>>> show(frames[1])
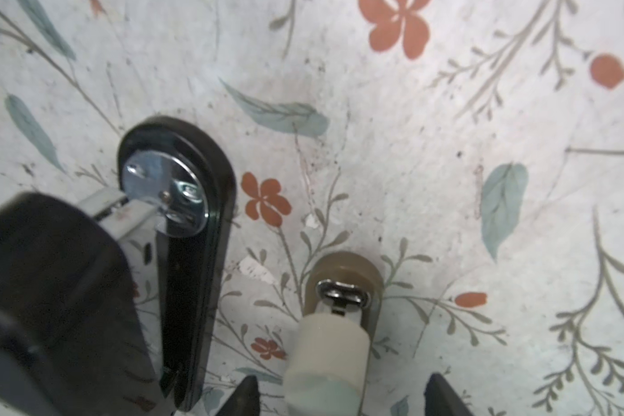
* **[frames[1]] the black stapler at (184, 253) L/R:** left
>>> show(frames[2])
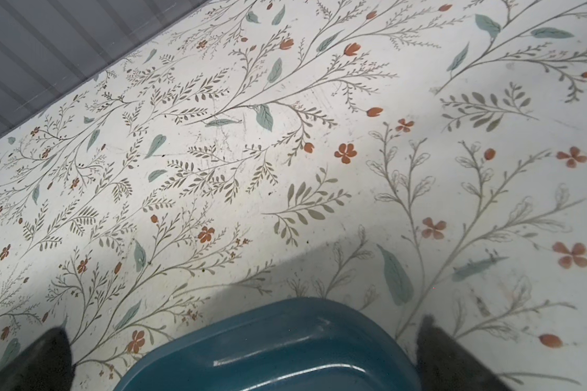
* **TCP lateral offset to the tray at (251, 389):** right 0.006 m
